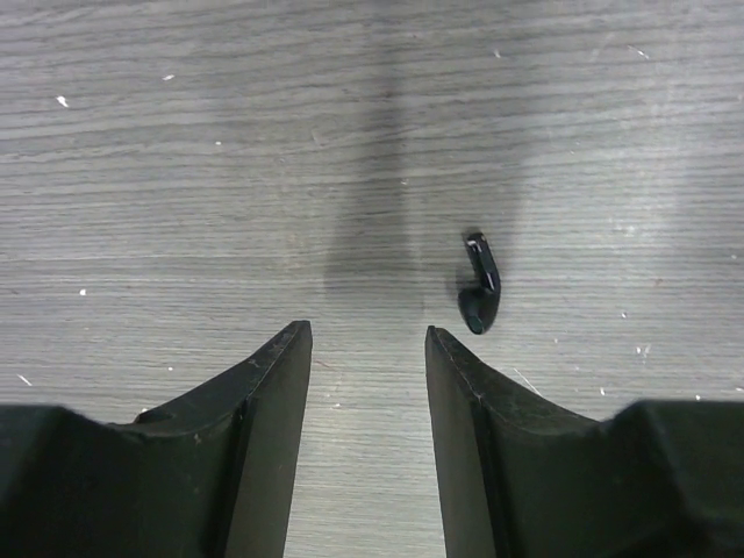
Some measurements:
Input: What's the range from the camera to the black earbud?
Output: ~154 millimeters.
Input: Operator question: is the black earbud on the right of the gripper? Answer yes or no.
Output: Yes.
